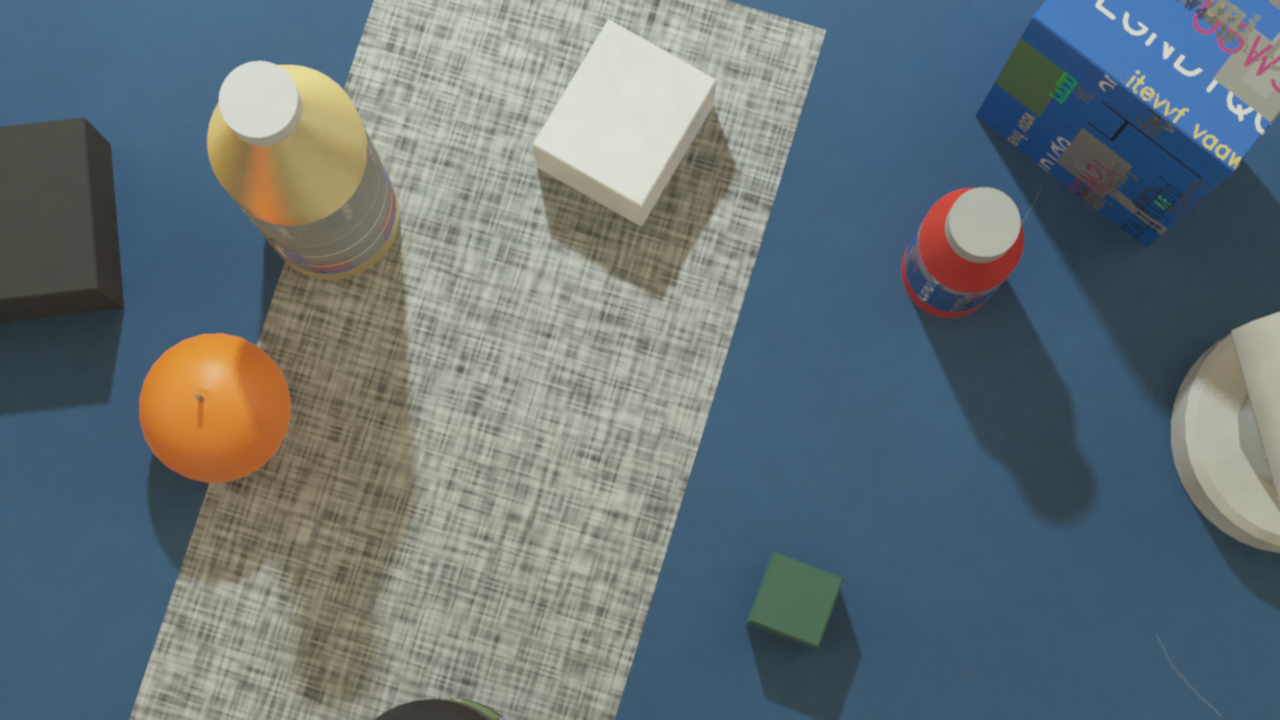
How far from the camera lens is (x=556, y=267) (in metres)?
1.021

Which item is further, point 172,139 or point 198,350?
point 172,139

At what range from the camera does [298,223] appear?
898mm

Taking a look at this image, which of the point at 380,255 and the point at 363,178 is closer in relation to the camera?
the point at 363,178

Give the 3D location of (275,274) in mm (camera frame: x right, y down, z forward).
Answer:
(-172, -40, 1021)

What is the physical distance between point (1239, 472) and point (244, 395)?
444mm

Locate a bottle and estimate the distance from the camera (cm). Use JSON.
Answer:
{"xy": [963, 251], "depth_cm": 91.5}

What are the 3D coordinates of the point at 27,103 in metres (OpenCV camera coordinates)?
(-0.292, -0.122, 1.034)

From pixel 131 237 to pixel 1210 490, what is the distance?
0.512 metres

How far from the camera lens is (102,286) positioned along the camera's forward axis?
3.209 ft

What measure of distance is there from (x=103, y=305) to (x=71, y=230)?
1.85 inches

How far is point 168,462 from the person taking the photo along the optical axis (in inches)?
37.95

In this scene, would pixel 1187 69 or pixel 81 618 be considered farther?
pixel 81 618

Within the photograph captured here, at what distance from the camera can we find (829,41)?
1.038 meters

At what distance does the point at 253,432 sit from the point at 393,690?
0.449 feet

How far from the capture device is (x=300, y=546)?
3.287 ft

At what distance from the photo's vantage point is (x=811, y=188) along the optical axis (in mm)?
1027

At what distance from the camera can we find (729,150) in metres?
1.030
